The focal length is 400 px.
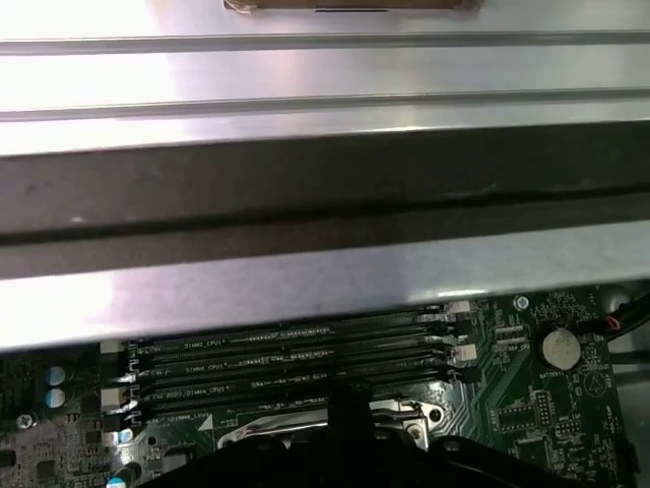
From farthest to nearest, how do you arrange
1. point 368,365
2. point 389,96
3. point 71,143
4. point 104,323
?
point 389,96 → point 71,143 → point 368,365 → point 104,323

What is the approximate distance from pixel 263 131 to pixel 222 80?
0.04 metres

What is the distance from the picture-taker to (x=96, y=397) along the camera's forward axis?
0.17 meters

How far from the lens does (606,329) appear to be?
7.49 inches

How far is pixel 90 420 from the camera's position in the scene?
0.17 m

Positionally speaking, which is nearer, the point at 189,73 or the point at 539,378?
the point at 539,378

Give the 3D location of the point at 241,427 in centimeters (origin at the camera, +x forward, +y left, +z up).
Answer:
(17.7, 3.7, -7.9)

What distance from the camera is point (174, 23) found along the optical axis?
8.83 inches

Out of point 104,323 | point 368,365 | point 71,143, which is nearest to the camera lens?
point 104,323

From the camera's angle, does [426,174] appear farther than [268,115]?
No

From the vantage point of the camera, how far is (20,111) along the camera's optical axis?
0.20m

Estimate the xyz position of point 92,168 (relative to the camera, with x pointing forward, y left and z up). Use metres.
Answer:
(0.038, 0.022, 0.008)

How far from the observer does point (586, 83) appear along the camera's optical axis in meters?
0.25

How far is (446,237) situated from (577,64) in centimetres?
27.7

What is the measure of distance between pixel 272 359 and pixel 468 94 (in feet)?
0.62

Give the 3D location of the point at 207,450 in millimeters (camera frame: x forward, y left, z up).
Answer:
(175, 51, -88)

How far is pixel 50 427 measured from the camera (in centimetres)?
16.9

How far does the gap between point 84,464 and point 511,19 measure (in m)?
0.33

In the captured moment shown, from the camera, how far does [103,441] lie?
170mm

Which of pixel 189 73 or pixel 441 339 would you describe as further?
pixel 189 73

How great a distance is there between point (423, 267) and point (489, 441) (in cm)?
18.5

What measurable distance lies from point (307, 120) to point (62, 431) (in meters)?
0.19

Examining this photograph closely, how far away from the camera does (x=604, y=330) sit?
7.58 inches
